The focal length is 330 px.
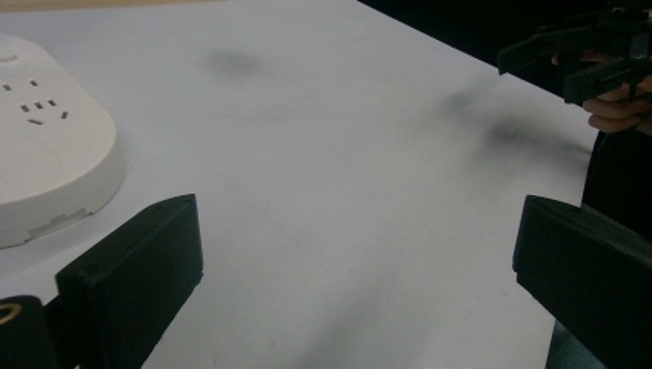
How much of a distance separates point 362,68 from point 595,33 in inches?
9.00

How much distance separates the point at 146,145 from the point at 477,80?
450 millimetres

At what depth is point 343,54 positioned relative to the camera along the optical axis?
0.431 meters

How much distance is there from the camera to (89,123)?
18.7cm

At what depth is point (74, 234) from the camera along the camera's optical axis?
0.170m

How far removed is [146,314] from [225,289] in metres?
0.108

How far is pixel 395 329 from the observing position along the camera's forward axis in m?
0.176

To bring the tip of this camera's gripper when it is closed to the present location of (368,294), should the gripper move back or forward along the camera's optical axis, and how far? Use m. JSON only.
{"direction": "forward", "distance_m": 0.074}

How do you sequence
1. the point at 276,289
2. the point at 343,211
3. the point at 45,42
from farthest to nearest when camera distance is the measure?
1. the point at 45,42
2. the point at 343,211
3. the point at 276,289

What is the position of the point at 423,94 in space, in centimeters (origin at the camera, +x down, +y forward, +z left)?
(-10.8, 40.3, -12.0)

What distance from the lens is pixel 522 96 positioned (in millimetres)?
488

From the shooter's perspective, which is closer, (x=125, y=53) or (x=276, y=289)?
(x=276, y=289)

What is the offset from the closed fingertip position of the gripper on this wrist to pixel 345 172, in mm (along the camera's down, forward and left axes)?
(-15, 147, -5)

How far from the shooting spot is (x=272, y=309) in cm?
16.7

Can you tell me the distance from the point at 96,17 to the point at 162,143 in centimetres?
21.5

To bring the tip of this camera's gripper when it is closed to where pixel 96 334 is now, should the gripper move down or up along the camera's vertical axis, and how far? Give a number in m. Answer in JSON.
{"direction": "down", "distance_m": 0.019}

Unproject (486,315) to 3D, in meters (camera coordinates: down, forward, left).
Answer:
(0.078, 0.196, -0.096)

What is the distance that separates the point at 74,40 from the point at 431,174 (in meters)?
0.343

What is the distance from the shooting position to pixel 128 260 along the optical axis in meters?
0.061

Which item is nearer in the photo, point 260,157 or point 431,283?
point 431,283

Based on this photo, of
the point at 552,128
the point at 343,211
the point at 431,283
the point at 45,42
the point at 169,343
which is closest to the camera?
the point at 169,343

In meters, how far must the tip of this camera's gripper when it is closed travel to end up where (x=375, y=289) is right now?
0.096

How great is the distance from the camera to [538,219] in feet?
0.260

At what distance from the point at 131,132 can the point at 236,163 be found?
7.6cm

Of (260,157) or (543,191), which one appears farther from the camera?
(543,191)

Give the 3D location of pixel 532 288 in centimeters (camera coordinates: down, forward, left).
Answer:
(2.6, 8.2, -5.1)

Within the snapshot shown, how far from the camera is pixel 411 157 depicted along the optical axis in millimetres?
298
